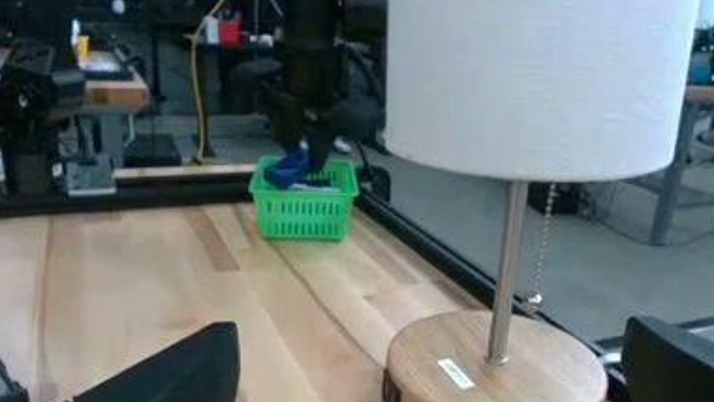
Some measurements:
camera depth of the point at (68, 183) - 71.7 cm
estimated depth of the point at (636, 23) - 25.9 cm
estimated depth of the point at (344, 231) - 65.3 cm
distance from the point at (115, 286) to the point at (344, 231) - 23.3 cm
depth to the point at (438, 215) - 346.0 cm
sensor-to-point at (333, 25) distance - 61.3 cm
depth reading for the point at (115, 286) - 53.1 cm
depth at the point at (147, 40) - 433.8 cm
